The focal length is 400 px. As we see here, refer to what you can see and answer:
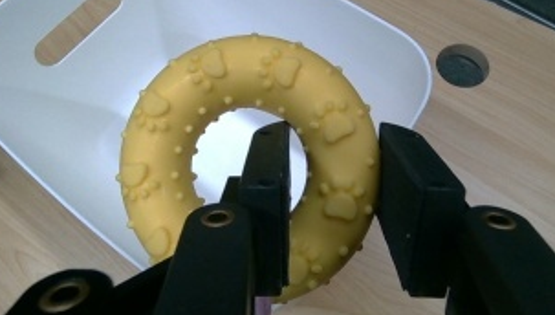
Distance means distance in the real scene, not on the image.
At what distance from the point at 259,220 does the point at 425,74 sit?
0.16 meters

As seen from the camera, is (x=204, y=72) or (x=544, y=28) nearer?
(x=204, y=72)

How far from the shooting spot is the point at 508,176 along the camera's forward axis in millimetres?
328

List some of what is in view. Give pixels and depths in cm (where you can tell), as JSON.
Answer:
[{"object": "slot handle", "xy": [79, 24], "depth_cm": 44.2}, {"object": "yellow ring toy", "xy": [226, 134]}]

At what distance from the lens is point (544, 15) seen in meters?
1.14

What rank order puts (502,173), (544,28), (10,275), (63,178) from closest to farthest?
1. (63,178)
2. (502,173)
3. (10,275)
4. (544,28)

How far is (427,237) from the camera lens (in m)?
0.07

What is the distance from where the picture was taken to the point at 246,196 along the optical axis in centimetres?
7.6

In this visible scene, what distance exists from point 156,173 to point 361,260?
9.91 inches

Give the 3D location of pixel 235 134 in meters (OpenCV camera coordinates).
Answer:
(-0.038, -0.021, 0.368)

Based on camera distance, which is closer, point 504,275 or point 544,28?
point 504,275

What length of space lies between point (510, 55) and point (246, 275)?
15.84 inches

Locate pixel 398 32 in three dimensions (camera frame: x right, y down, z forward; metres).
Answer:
(0.067, -0.070, 0.215)

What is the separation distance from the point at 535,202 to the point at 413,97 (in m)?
0.18

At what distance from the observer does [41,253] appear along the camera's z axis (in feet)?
1.16

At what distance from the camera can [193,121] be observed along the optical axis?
0.327 ft

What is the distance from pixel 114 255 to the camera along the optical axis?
13.59 inches

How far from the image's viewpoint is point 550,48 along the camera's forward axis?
366 millimetres
